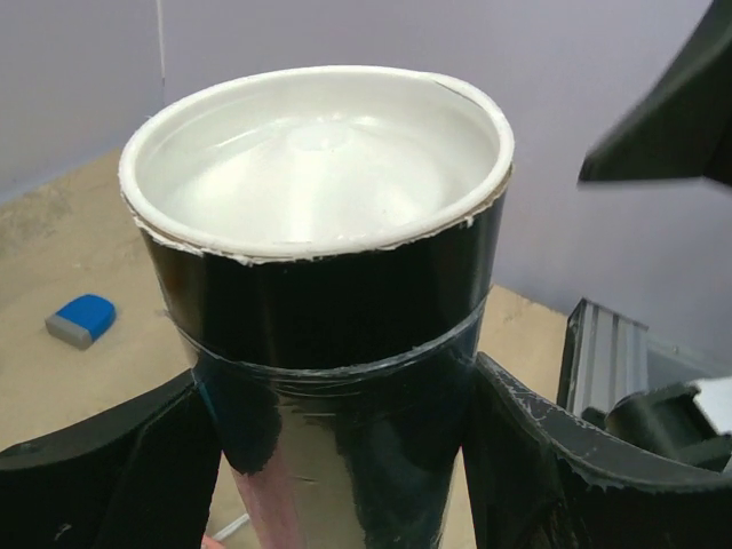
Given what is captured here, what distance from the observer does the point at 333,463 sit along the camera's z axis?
0.09 meters

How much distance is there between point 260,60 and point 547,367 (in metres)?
0.58

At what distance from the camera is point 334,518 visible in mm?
107

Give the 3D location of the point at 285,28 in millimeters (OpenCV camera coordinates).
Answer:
(-109, -334, 670)

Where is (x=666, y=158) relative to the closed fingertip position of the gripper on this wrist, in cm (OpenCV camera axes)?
(12.7, -7.4, 5.0)

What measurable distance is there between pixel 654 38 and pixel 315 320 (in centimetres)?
59.5

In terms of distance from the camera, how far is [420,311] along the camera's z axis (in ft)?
0.24

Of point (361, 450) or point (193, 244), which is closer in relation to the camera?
point (193, 244)

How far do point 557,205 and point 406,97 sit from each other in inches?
23.82

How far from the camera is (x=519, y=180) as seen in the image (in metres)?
0.65

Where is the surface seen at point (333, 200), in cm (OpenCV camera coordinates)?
(-0.6, -1.3, 9.0)

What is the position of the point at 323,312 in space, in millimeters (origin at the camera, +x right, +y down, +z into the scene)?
(-6, 5, 68)

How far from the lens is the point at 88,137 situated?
703 millimetres

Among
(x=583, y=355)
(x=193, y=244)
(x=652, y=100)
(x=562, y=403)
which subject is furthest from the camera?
(x=583, y=355)

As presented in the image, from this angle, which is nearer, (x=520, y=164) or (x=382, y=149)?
(x=382, y=149)

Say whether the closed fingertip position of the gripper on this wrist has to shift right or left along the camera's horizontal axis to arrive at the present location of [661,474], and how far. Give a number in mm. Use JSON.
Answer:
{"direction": "right", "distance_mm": 44}

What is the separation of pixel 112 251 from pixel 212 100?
56.2 centimetres

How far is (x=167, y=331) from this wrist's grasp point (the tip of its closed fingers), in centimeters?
43.0

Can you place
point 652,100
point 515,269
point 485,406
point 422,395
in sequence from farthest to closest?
1. point 515,269
2. point 652,100
3. point 485,406
4. point 422,395

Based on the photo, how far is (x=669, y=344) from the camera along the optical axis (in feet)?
2.21

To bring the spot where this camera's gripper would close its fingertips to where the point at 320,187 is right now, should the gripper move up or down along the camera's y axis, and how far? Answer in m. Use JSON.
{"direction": "up", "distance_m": 0.043}

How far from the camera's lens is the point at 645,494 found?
0.05 metres

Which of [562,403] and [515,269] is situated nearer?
[562,403]

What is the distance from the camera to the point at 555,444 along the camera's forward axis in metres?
0.08

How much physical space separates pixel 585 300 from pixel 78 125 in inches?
29.63

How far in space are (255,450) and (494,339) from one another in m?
0.56

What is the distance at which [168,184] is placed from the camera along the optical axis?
0.289 ft
